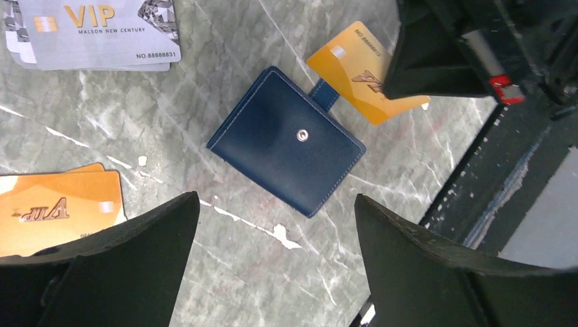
Is the thin orange-gold card at (350, 63) to the gripper's left or to its right? Format: JSON
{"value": "right"}

The wallet closer than 40 millimeters to the fingertips? Format: JSON
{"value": false}

